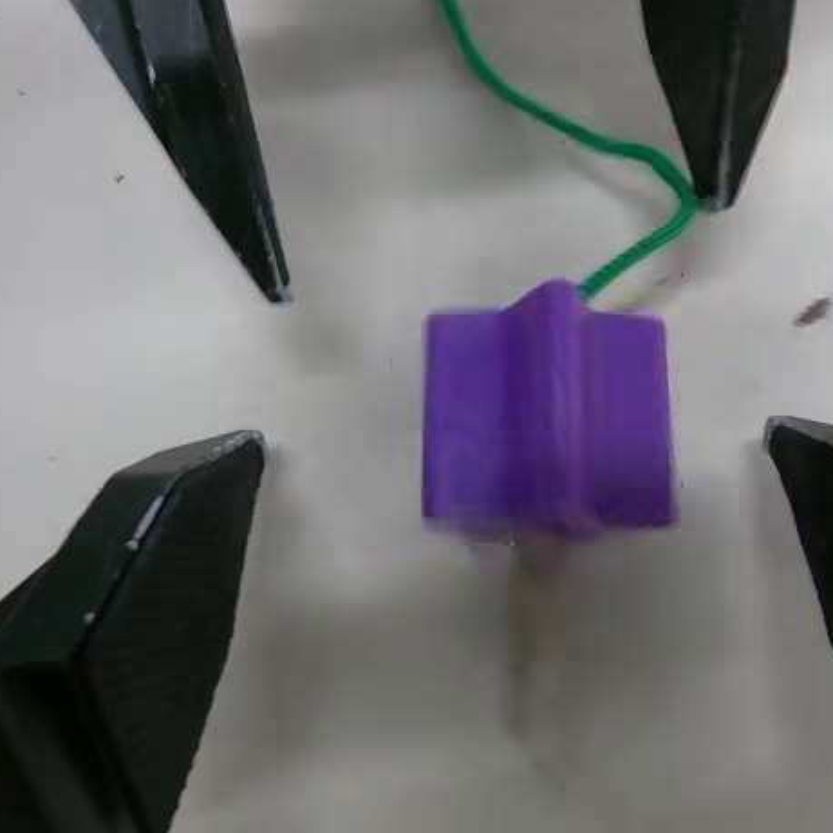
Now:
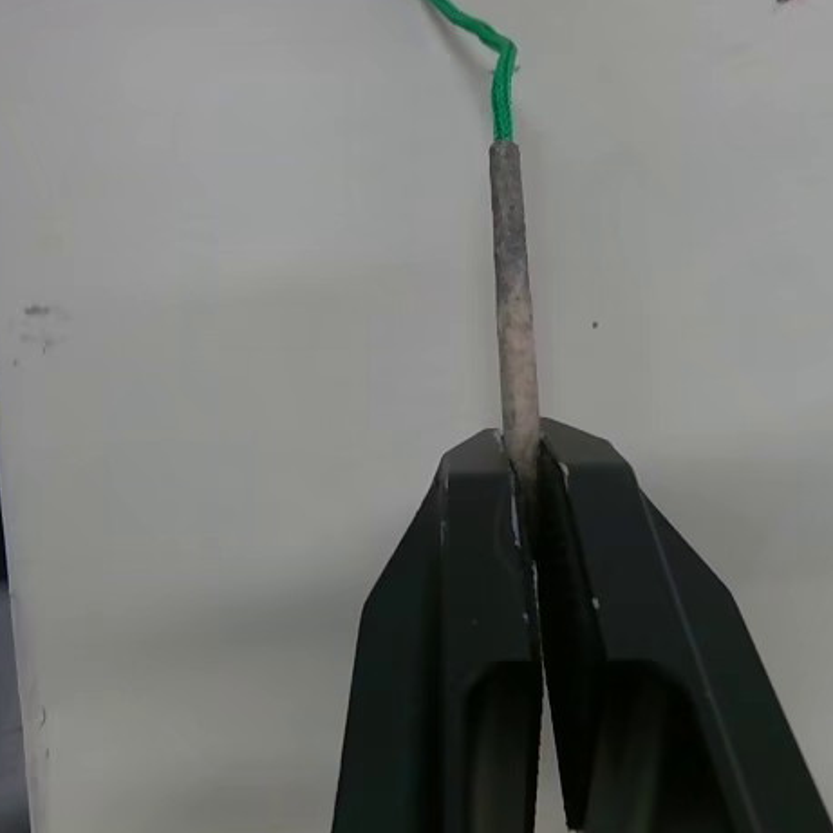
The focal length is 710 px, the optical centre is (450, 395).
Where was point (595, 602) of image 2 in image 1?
on the gripper
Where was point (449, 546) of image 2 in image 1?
on the gripper
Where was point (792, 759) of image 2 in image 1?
on the gripper
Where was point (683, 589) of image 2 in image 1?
on the gripper
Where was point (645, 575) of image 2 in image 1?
on the gripper
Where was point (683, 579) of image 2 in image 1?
on the gripper
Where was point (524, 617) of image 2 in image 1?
on the gripper
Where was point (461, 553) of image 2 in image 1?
on the gripper
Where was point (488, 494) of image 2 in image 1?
on the gripper
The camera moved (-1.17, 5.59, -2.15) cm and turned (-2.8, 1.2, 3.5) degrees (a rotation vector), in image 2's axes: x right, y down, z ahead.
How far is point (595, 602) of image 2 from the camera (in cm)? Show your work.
Match in image 1: it moves with the camera, so can't triangulate
Depth: about 6.2 cm
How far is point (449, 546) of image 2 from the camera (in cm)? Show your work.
Match in image 1: it moves with the camera, so can't triangulate
Depth: about 6.7 cm
